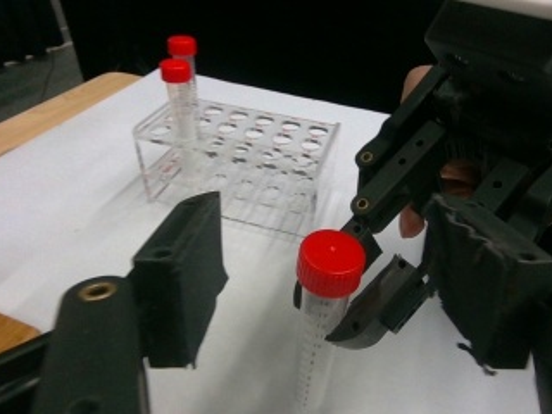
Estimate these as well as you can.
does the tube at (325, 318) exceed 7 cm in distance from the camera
Yes.
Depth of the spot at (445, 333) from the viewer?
I'd say 25.0 cm.
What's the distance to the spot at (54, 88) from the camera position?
The depth is 191.5 cm.
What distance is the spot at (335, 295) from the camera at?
11.9 cm from the camera.
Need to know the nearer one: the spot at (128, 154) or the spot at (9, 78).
The nearer one is the spot at (128, 154).
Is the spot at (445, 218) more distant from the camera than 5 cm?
Yes.
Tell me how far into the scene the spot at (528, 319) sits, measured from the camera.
Around 6.6 cm.
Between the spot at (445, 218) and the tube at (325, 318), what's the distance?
~6.4 cm
